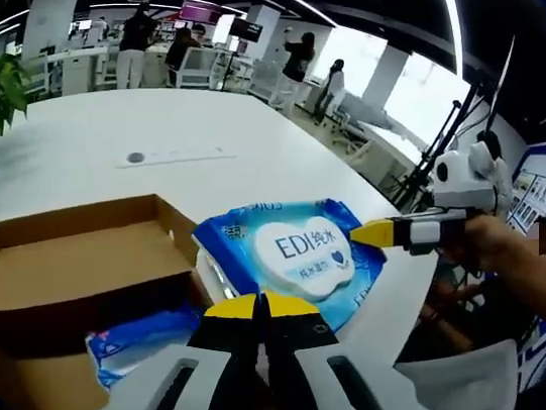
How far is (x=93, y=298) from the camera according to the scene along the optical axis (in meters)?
0.115

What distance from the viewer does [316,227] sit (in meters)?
0.187

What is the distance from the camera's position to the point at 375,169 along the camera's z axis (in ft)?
9.424

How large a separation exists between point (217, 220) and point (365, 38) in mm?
5873

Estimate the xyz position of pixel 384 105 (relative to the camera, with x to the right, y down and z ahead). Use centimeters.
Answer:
(253.7, -220.8, 396.3)

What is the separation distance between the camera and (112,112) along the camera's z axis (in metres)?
0.486

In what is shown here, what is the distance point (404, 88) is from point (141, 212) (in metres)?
5.198

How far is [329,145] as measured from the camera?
10.995 ft

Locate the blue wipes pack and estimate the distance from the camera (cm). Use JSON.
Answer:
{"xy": [291, 260], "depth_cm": 14.6}

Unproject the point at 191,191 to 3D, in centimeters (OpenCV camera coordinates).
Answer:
(-15.1, -2.5, 37.5)

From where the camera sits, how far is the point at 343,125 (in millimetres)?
3628

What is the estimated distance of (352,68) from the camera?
4.162m

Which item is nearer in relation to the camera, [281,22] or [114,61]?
[114,61]

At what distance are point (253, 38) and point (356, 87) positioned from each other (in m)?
2.676

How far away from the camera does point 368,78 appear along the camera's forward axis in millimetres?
3984

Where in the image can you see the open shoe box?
(64,292)

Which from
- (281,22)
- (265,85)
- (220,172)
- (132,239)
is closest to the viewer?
(132,239)

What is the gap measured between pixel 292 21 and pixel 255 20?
1174 millimetres

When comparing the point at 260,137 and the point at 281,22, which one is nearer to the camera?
the point at 260,137
